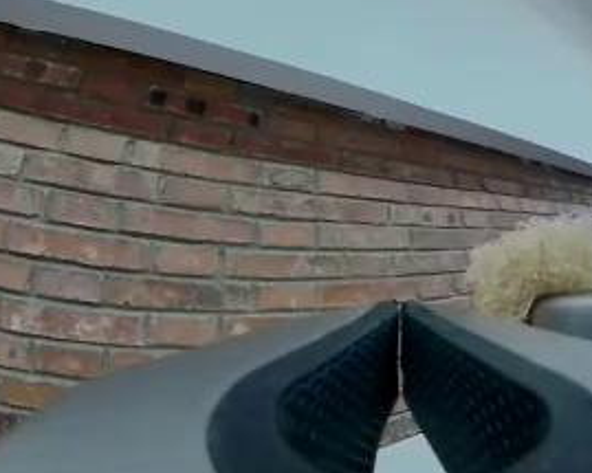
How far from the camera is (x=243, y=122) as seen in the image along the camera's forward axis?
686mm

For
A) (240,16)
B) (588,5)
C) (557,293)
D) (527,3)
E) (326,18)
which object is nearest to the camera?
(557,293)

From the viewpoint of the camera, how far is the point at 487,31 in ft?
2.91

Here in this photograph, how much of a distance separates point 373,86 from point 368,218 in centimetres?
30.3

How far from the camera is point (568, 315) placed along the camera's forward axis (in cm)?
9.0

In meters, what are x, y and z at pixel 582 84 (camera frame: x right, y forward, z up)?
(1.448, 1.158, 0.717)

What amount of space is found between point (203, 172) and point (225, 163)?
0.152 ft

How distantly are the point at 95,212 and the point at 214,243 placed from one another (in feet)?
0.70

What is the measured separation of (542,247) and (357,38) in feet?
2.38

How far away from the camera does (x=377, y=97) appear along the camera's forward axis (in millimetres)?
675

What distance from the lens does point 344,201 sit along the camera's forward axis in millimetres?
745

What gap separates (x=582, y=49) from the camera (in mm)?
1295

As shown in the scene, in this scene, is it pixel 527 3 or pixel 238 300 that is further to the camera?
pixel 527 3

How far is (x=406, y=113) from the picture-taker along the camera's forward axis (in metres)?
0.73

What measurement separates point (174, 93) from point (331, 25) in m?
0.37

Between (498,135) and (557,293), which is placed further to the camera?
(498,135)

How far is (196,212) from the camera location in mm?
637

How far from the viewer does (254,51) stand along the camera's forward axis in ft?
1.85

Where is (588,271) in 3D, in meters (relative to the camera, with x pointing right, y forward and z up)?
(0.104, 0.095, -0.020)

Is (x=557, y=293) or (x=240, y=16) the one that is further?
(x=240, y=16)

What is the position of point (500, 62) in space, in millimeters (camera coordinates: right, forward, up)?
(688, 879, 579)

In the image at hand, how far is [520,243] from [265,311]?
584 mm

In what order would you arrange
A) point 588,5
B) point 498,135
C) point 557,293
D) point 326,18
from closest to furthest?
point 557,293, point 326,18, point 498,135, point 588,5
